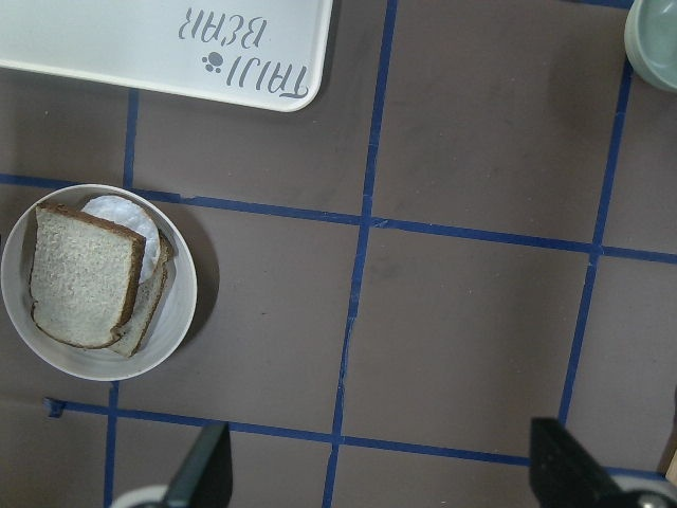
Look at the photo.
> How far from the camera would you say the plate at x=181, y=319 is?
19.6in
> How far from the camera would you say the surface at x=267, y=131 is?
19.3in
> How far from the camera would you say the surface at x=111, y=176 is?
19.7in
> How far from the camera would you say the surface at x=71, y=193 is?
19.0in
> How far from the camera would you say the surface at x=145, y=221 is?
19.1in
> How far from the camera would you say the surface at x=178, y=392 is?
20.9in
